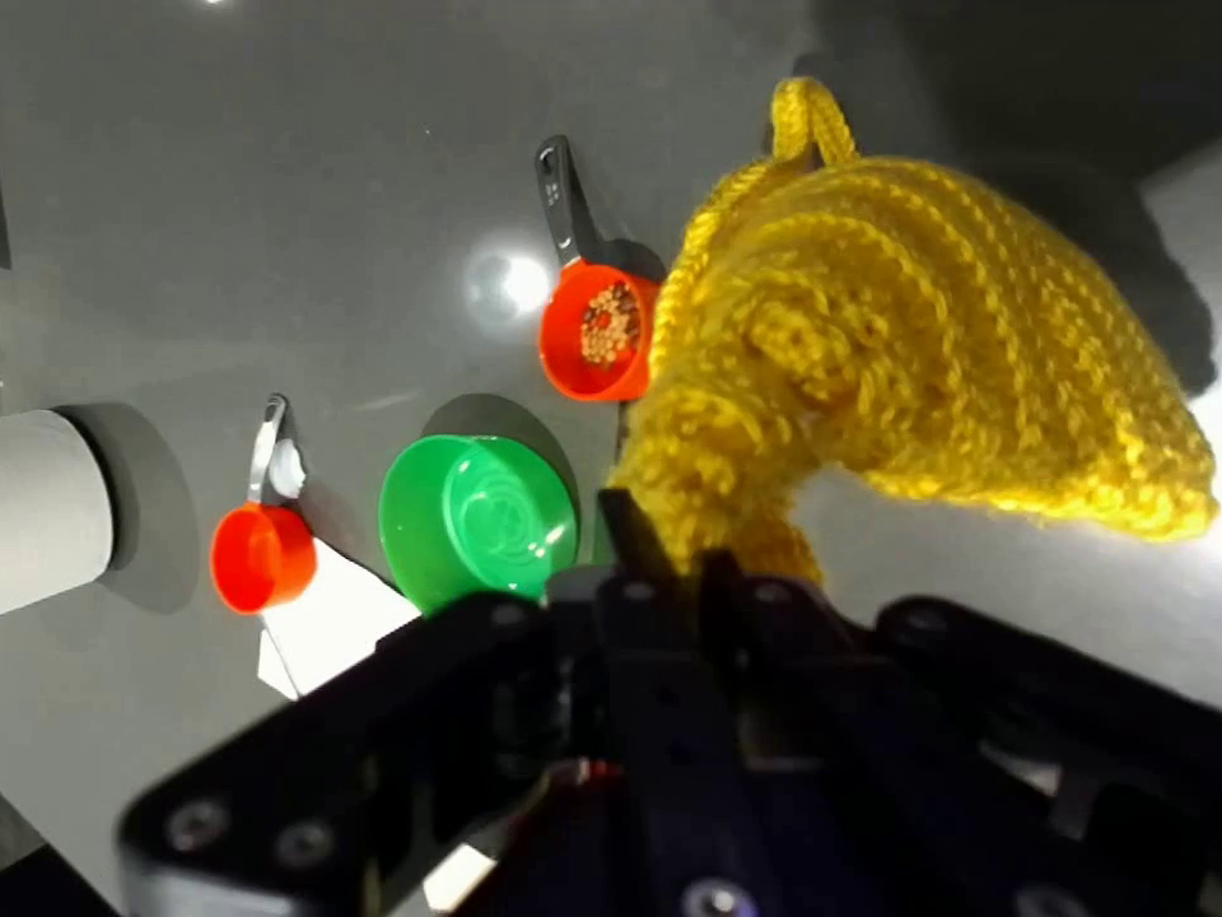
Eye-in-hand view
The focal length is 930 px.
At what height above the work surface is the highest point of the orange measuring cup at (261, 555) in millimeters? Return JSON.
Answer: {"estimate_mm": 46}
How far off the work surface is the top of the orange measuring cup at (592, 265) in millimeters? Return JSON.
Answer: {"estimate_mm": 44}
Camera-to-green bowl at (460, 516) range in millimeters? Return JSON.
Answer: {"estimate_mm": 563}
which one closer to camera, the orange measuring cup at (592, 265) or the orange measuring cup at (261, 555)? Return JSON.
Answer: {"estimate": "orange measuring cup at (592, 265)"}
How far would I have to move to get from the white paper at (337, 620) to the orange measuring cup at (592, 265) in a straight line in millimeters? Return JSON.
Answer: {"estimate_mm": 342}
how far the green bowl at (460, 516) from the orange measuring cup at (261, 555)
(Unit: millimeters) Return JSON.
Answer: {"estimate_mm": 179}
